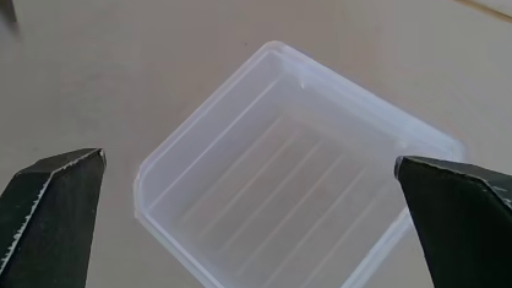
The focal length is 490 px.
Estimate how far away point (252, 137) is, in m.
0.258
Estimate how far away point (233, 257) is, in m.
0.226
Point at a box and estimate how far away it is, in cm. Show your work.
Location: (298, 219)
Endpoints: (206, 287), (359, 87)
Span in the image = sqrt((359 - 206)**2 + (287 - 87)**2) = 252 px
Actual span ~ 11.4 cm
Distance = focal length * actual span / span in the image = 490 * 11.4 / 252 = 22.2 cm
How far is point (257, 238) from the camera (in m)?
0.229
